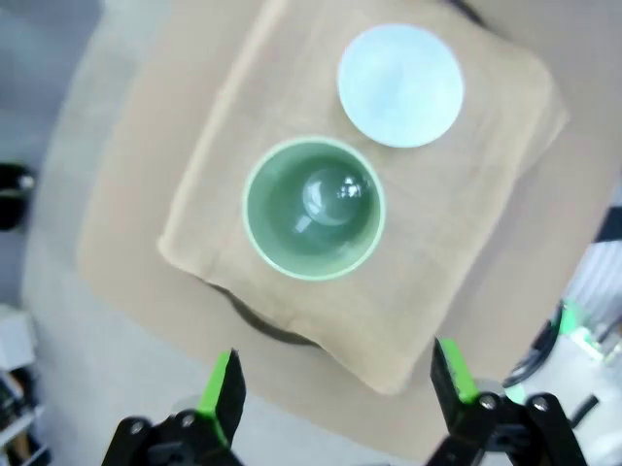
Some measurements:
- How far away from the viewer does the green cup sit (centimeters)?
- 36.7 centimeters.
